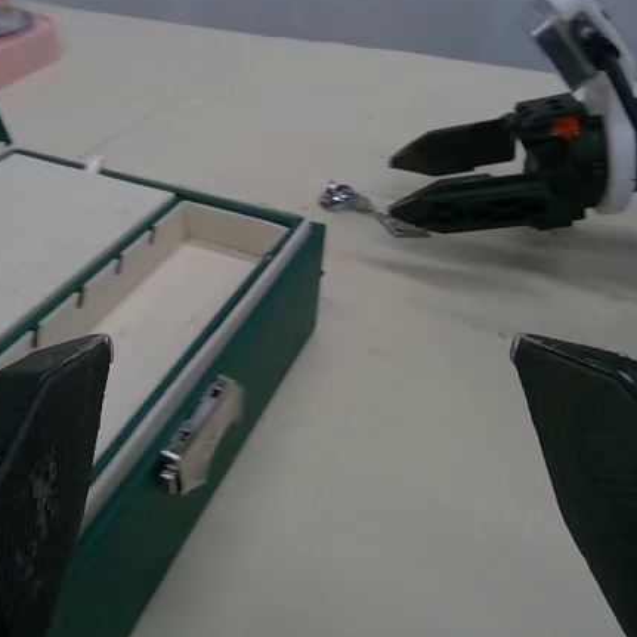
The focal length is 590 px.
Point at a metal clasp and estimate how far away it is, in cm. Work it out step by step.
Position in the image: (188, 455)
Opposite edges: (170, 493), (229, 379)
Apparent size = sqrt((229 - 170)^2 + (493 - 379)^2) = 128 px
Actual size ≈ 3.5 cm
Distance from the camera = focal length * actual size / apparent size = 590 * 3.5 / 128 = 16.1 cm
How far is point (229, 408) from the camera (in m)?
0.17
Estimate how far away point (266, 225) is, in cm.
24.1
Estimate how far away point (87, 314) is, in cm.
21.0
